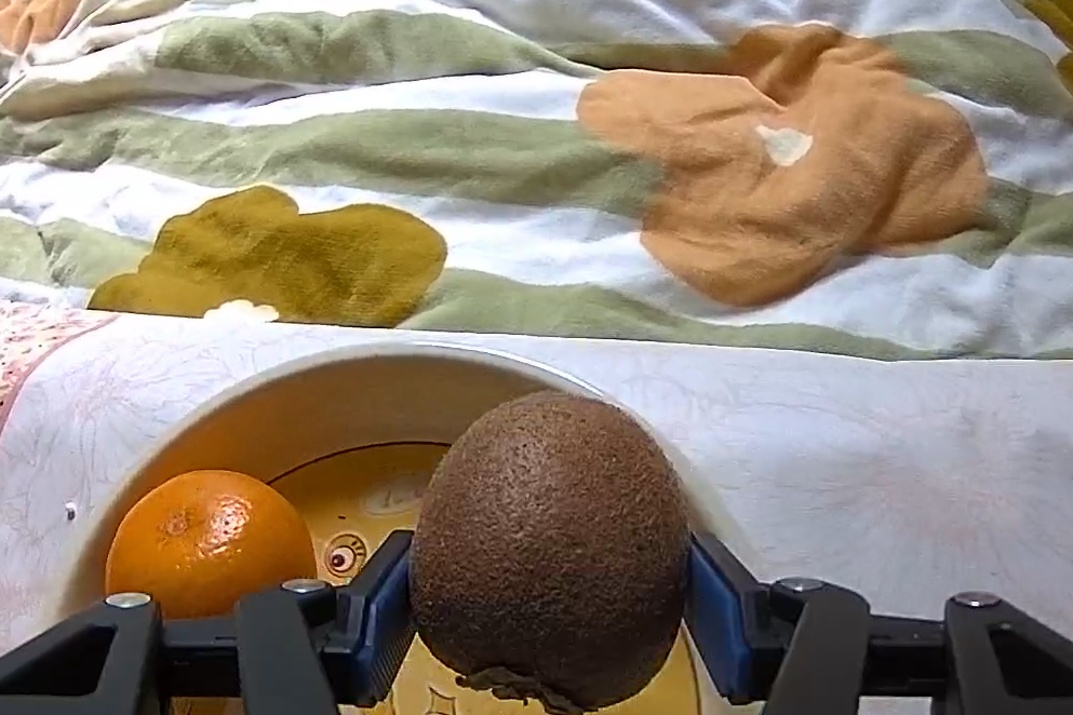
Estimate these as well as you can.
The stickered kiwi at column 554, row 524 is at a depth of 11.8 cm.
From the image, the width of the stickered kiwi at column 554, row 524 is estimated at 4.4 cm.
